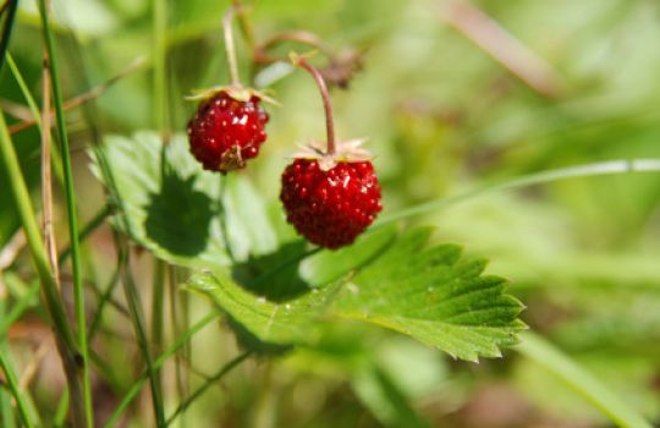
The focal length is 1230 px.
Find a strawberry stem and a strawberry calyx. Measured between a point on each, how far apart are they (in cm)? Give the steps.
Strawberry stem: pixel (325, 103), depth: about 14.6 cm
Strawberry calyx: pixel (230, 92), depth: about 14.7 cm
Difference across the image: about 1.2 cm
Depth difference = 14.7 - 14.6 = 0.1 cm
Total distance = sqrt(difference across the image^2 + depth difference^2) = sqrt(1.2^2 + 0.1^2) = 1.2 cm
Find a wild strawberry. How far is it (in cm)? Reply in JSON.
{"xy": [329, 184], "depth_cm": 14.5}
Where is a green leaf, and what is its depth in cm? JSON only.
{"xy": [383, 297], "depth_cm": 15.0}
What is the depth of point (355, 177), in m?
0.146
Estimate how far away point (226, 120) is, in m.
0.145
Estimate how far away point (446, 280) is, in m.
0.148
